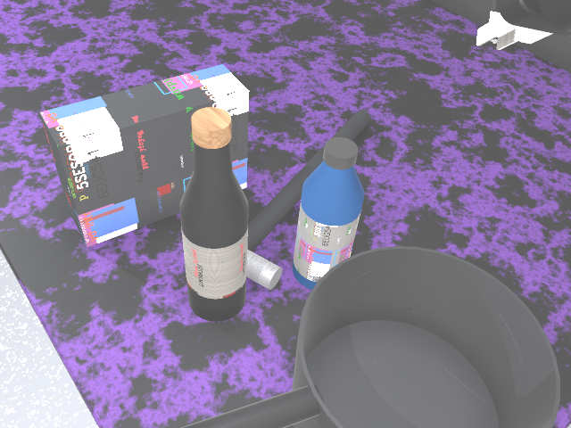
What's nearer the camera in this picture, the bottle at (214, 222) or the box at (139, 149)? The bottle.
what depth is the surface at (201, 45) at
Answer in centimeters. 93.4 cm.
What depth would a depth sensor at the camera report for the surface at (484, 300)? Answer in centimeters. 49.0 cm.
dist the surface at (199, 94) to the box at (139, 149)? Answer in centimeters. 8.6 cm.
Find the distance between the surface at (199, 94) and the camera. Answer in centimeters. 57.8 cm.
